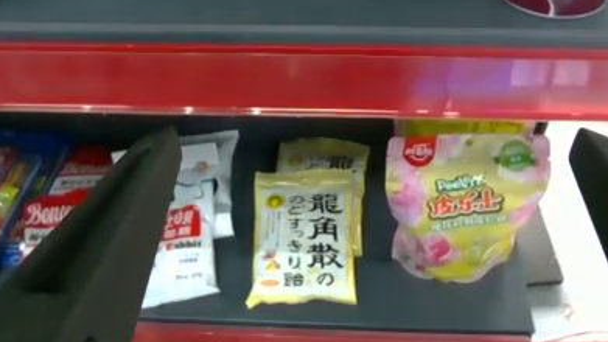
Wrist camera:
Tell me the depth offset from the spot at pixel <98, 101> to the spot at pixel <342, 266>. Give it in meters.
0.32
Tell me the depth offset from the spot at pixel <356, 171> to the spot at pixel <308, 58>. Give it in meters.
-0.43
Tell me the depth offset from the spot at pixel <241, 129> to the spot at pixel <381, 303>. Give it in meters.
-0.16
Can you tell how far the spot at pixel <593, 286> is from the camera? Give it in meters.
1.18
